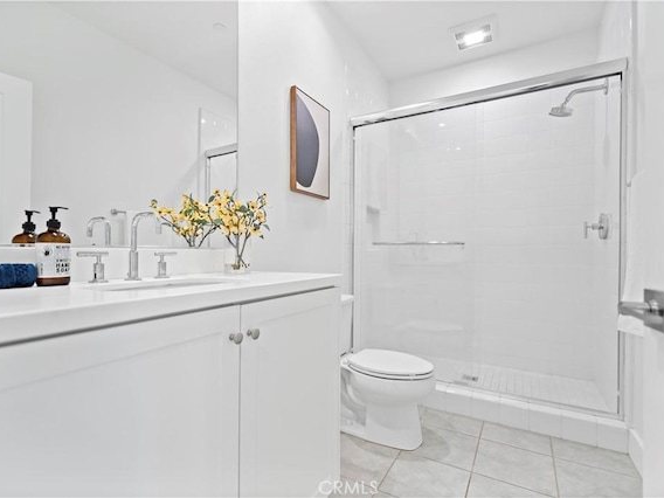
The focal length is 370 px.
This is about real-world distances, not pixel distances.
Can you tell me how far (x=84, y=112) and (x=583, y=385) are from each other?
2.95 meters

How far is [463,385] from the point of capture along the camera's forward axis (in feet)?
7.47

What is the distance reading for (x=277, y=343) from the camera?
1.04 metres

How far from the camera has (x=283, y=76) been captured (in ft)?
6.25

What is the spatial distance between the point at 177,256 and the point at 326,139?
1235 mm

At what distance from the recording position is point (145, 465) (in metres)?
0.68

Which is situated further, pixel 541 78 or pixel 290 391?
pixel 541 78

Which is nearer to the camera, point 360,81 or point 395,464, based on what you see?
point 395,464

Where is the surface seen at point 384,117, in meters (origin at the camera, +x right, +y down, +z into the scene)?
(0.36, -0.92, 2.59)

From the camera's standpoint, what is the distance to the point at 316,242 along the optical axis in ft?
7.19

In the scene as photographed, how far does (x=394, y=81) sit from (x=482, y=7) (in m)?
1.00

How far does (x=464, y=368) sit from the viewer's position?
2.55 m

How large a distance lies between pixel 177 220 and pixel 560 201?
2.46 meters

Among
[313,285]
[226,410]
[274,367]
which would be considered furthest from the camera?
[313,285]

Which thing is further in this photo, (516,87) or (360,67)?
(360,67)

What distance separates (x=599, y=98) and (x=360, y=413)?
2.37m

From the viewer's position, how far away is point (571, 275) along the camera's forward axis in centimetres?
251

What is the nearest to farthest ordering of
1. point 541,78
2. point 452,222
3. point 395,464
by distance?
1. point 395,464
2. point 541,78
3. point 452,222

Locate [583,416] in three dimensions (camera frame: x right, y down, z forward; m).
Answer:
(1.28, 0.85, 1.89)

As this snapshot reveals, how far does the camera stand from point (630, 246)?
1.36 metres

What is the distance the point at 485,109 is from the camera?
2.70 metres

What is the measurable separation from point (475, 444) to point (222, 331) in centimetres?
158

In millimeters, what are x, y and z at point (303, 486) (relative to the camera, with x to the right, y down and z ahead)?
(-93, 760, 1171)
